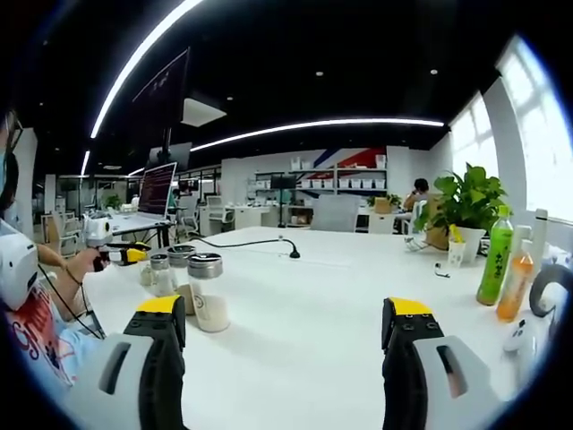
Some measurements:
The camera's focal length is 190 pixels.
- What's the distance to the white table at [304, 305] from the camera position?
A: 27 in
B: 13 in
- B
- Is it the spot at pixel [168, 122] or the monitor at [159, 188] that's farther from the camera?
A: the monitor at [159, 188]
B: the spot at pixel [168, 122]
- A
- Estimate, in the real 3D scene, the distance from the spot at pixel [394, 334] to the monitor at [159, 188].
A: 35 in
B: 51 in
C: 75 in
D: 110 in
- A
